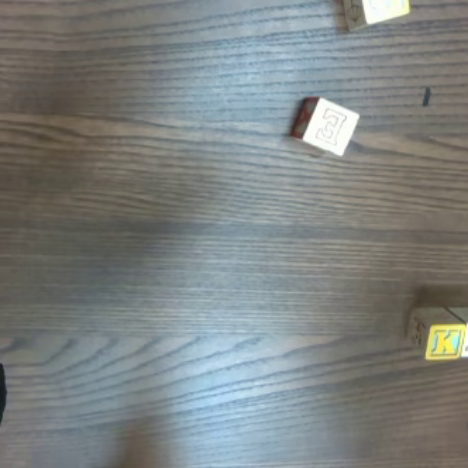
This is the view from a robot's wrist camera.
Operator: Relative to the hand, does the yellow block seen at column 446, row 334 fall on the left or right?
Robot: right
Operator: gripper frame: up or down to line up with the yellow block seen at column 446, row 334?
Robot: down
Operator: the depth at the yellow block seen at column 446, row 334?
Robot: 35.2cm
